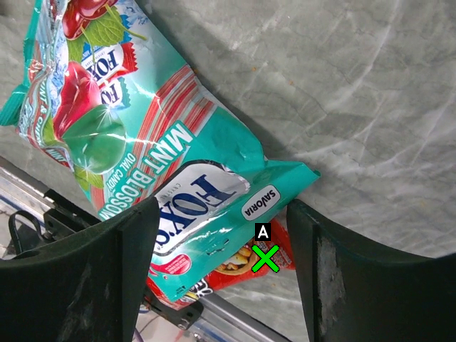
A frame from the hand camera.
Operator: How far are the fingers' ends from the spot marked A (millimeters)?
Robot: 45 millimetres
